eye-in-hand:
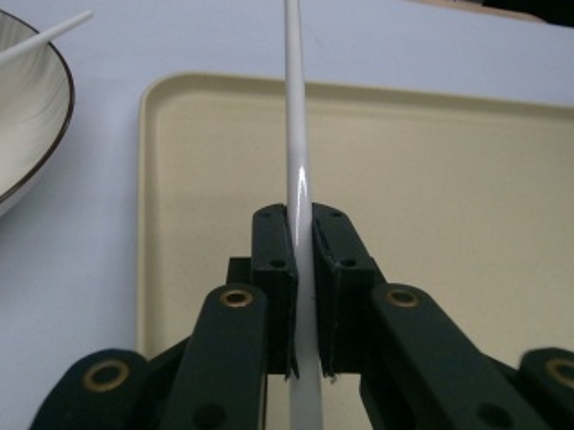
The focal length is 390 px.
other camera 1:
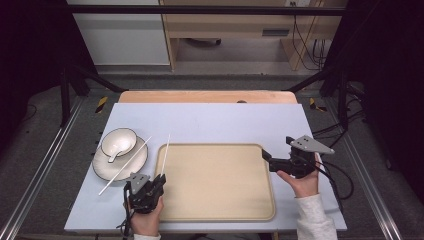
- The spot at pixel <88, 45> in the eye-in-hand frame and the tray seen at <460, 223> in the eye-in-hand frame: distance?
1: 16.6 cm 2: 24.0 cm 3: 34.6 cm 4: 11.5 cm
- 2
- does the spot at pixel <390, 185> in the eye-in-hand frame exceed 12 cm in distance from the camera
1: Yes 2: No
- 1
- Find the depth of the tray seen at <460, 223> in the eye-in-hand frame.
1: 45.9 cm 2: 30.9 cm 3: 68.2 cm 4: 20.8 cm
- 4
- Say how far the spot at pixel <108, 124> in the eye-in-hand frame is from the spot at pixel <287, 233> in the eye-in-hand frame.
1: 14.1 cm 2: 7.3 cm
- 1
